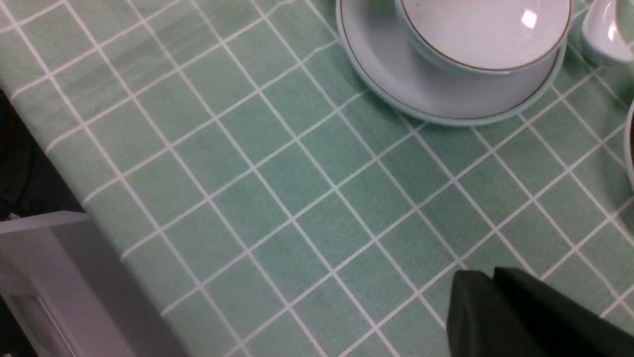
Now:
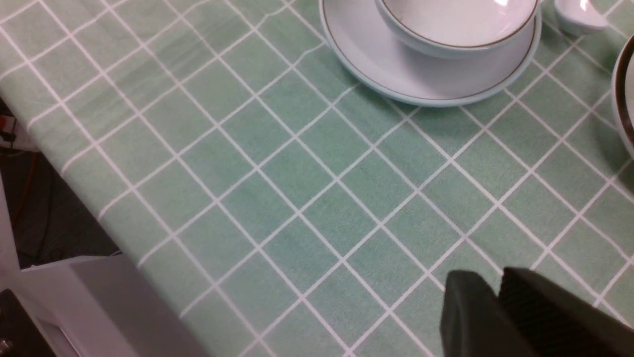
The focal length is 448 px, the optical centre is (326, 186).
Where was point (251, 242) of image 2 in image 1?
[240, 244]
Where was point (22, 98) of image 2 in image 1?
[9, 66]
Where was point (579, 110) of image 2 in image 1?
[590, 142]
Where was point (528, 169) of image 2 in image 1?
[530, 197]
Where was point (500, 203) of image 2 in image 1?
[498, 229]
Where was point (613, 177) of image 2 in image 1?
[614, 214]
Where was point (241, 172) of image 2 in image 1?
[236, 170]
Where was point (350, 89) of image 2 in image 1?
[359, 95]
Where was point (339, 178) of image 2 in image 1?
[337, 187]
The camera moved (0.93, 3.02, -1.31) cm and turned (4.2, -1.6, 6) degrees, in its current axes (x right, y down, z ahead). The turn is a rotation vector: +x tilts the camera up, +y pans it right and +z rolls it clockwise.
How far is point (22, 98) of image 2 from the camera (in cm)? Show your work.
In image 1: (9, 66)
Lens distortion: small
With the camera's turn undone = (9, 66) rotated by (-4.2, 1.6, -6) degrees = (23, 134)
Parallax in y = 134 - 98 = 36 px
Pixels from centre = 134 - 186 = -52 px
Depth = (focal length · move down - pixels from centre · move ahead) / parallax = (448 · 3.02 - (-52) · (-1.31)) / 36 = (1352.96 - 68.12) / 36 = 1284.84 / 36 = 35.7 cm
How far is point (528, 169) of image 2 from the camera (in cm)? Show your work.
In image 1: (530, 197)
Lens distortion: small
With the camera's turn undone = (530, 197) rotated by (-4.2, 1.6, -6) degrees = (548, 208)
Parallax in y = 208 - 169 = 39 px
Pixels from centre = 208 - 186 = 22 px
Depth = (focal length · move down - pixels from centre · move ahead) / parallax = (448 · 3.02 - 22 · (-1.31)) / 39 = (1352.96 - (-28.82)) / 39 = 1381.78 / 39 = 35.4 cm
